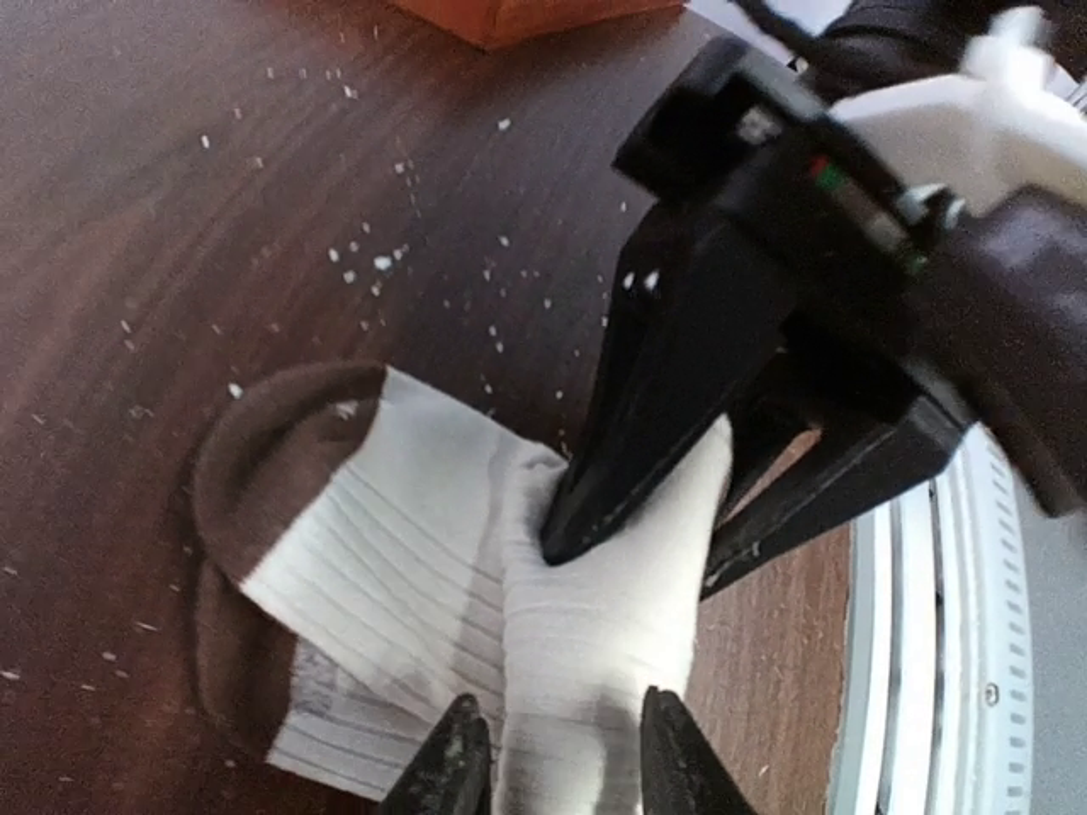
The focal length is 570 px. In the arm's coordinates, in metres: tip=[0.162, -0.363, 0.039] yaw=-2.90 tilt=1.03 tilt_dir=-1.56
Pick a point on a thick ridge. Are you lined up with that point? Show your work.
Thick ridge: at (595, 680)
Going straight down, the gripper lands at: (561, 715)
Error right in the picture ≈ 0.006 m
Error up in the picture ≈ 0.007 m
Picture right, in the arm's axes = (cos(yaw), sin(yaw)) = (cos(-2.90), sin(-2.90)) = (-0.971, -0.239)
Picture up, in the arm's axes = (-sin(yaw), cos(yaw)) = (0.239, -0.971)
Move = error right × picture right + error up × picture up = 0.006 × (-0.971, -0.239) + 0.007 × (0.239, -0.971) = (-0.004, -0.008) m
Goal = tip + move = (0.162, -0.363) + (-0.004, -0.008) = (0.158, -0.371) m
Length of the move = √((-0.004)² + (-0.008)²) = 0.009 m
Lined up (within 0.02 m)? 0.009 < 0.02, so yes
